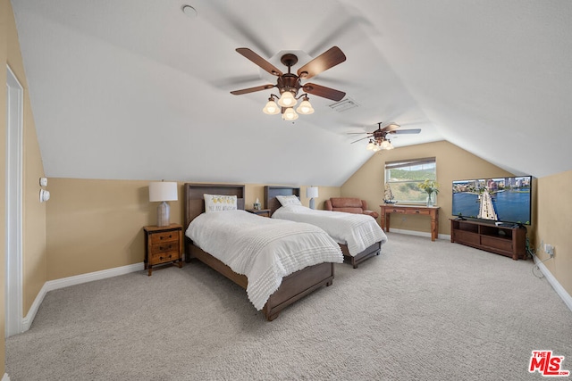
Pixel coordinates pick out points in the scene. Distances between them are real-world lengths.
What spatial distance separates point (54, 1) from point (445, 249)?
6060mm

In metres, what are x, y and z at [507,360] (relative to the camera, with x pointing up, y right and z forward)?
(-1.21, 1.57, 1.47)

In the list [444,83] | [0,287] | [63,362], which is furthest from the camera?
[444,83]

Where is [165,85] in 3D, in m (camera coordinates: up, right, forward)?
(1.20, -1.36, 2.34)

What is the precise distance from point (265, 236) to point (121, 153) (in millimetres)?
2333

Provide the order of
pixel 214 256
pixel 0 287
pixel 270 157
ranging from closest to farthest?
pixel 0 287 → pixel 214 256 → pixel 270 157

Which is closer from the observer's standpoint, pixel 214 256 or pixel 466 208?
pixel 214 256

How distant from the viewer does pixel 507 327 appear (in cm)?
182

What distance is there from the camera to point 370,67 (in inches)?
84.9

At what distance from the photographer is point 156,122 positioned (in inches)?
106

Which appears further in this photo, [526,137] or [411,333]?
[526,137]

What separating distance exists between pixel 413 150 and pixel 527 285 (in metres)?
3.74

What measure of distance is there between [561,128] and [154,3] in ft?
10.5

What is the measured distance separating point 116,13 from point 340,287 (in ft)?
11.1

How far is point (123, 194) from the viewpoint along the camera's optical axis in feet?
10.0

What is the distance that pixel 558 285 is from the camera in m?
2.40

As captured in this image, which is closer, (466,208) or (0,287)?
(0,287)

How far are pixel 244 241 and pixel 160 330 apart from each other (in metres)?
1.02

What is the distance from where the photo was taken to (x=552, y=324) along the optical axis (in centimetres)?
185

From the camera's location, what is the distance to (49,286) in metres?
2.50

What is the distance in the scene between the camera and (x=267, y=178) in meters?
4.82

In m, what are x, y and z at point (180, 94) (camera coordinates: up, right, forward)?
(1.16, -1.27, 2.48)

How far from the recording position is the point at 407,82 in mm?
2361
